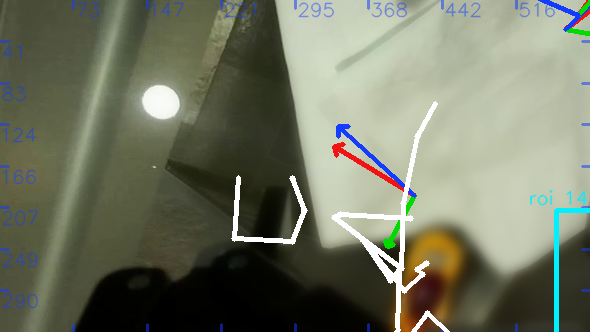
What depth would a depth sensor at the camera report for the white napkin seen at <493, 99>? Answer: ~26.9 centimeters
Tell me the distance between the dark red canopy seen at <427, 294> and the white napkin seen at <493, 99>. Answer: ~12.0 centimeters
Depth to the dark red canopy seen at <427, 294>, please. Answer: ~31.8 centimeters
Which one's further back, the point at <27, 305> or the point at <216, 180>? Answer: the point at <27, 305>
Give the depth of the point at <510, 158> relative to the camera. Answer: ~28.9 centimeters
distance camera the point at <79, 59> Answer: ~29.3 centimeters
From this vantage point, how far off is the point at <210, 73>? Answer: ~29.3 centimeters
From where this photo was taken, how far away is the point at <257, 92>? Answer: ~29.5 centimeters
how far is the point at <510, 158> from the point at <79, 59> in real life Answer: ~23.2 centimeters
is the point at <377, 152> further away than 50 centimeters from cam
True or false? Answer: false
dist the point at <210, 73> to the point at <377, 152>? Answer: ~9.7 centimeters
